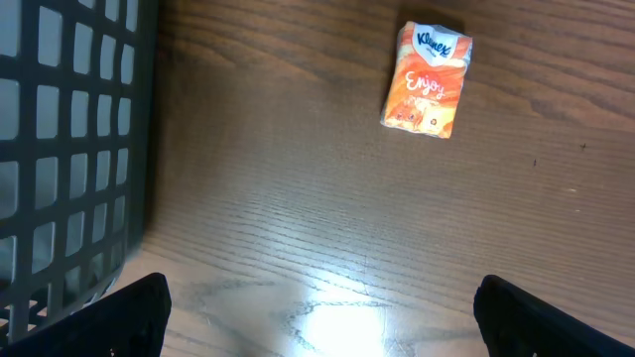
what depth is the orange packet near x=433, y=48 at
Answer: 22.7 cm
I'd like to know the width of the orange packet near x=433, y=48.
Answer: 4.9 cm
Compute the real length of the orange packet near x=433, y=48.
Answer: 7.6 cm
